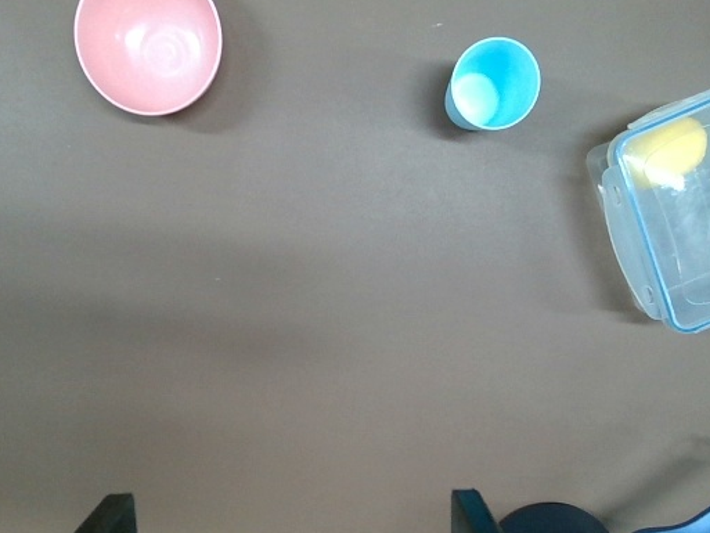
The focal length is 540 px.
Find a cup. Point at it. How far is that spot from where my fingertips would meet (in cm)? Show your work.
Where the fingertips would meet: at (296, 497), depth ≈ 16.4 cm
Cup: at (492, 92), depth ≈ 52.9 cm
Ahead = object depth − fingertip depth = 52.9 − 16.4 = 36.5 cm
Right of the fingertips ≈ 17.0 cm
Down from the fingertips ≈ -26.9 cm
Straight-line distance = √(ahead² + right² + down²) = √(36.5² + 17.0² + (-26.9)²) = 48.4 cm
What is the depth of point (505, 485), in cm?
61.5
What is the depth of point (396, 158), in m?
0.548
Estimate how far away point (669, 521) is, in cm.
62.1
